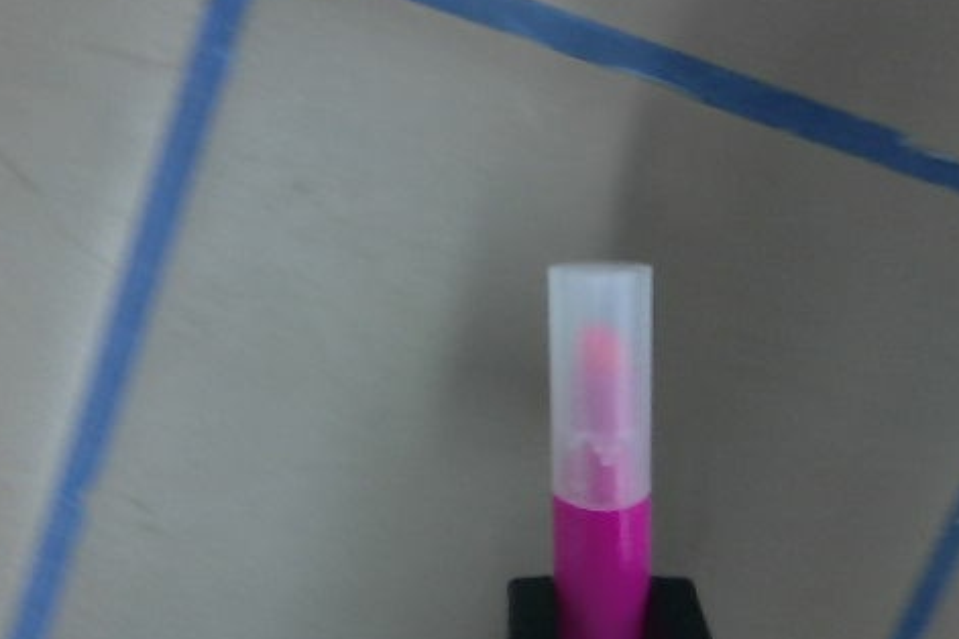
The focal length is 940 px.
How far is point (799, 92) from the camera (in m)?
0.25
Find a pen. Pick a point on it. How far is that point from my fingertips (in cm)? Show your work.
Where the fingertips would meet: pixel (599, 637), depth ~ 16.0 cm
Pen: pixel (599, 304), depth ~ 14.1 cm
Forward = object depth - fingertip depth = 14.1 - 16.0 = -1.9 cm
Right of the fingertips ~ -0.2 cm
Down from the fingertips ~ -5.7 cm
Total distance = sqrt(forward**2 + right**2 + down**2) = sqrt((-1.9)**2 + (-0.2)**2 + (-5.7)**2) = 6.0 cm
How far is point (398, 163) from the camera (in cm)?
24.3
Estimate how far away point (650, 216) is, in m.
0.25
